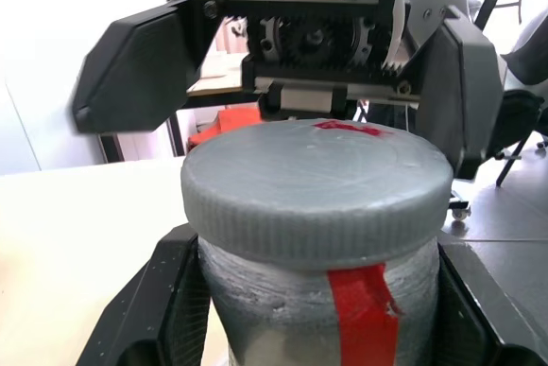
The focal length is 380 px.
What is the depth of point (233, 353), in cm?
7.9
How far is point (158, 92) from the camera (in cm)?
10.2
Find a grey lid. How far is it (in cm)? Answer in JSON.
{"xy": [290, 193], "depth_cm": 5.9}
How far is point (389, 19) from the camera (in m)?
0.12
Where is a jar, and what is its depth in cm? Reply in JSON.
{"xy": [316, 215], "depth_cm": 5.4}
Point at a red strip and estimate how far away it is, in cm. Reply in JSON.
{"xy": [366, 306], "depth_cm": 6.1}
